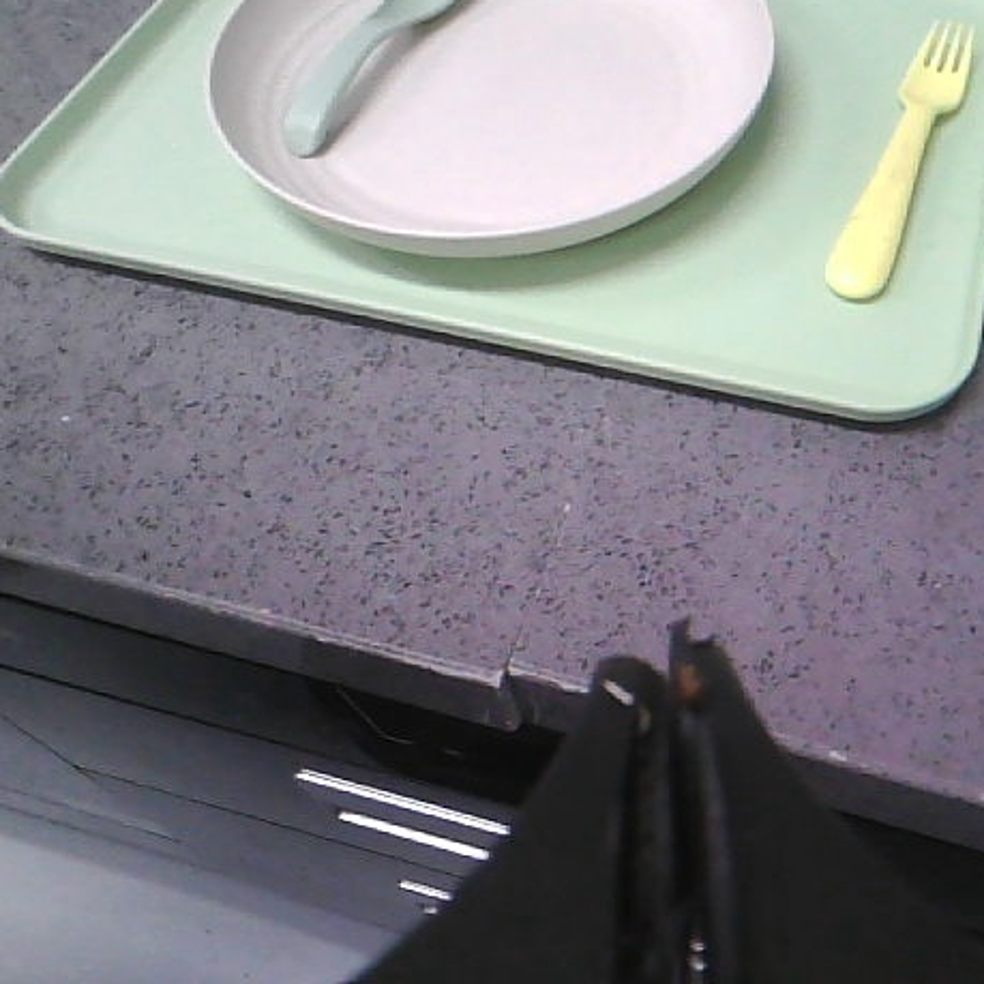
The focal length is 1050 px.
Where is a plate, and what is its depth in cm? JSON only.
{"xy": [519, 125], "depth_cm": 43.3}
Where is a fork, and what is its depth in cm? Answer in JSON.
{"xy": [935, 82], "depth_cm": 43.8}
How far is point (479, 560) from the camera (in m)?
0.323
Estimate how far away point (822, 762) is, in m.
0.287
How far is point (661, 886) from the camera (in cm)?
9.4
